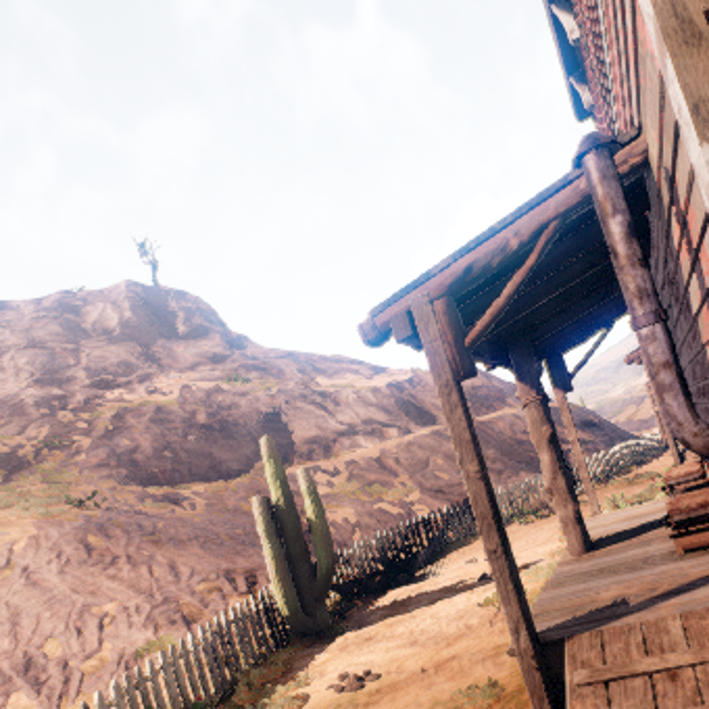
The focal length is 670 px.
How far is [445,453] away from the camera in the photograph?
24.7 m

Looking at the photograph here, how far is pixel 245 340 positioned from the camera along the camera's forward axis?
48787mm

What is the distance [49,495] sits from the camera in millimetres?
20277

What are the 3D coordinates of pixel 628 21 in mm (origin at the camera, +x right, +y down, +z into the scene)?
(1420, -1671, 3470)

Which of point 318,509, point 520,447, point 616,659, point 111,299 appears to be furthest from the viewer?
point 111,299

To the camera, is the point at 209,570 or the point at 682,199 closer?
the point at 682,199

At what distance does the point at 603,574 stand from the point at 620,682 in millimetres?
2156

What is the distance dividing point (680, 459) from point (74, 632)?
44.7 feet

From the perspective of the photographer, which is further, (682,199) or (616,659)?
(616,659)

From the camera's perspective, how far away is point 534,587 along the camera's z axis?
9214mm

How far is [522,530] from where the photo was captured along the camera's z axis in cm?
1578

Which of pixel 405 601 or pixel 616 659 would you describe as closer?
pixel 616 659

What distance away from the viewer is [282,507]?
10.9 meters

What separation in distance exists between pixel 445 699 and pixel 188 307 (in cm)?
4698

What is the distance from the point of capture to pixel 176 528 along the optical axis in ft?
53.8

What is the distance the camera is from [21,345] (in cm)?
3944

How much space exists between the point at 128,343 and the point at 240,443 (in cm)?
1768

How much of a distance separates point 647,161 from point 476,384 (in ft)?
99.2

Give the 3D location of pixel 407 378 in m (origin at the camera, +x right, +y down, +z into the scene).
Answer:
(2.92, 1.42, 34.24)

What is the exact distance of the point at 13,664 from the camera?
35.8ft

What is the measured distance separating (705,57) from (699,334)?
8.47 ft

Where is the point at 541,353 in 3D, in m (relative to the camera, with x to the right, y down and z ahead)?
(3.02, 0.03, 10.40)

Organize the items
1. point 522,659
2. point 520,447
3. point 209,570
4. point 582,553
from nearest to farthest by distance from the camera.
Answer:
1. point 522,659
2. point 582,553
3. point 209,570
4. point 520,447
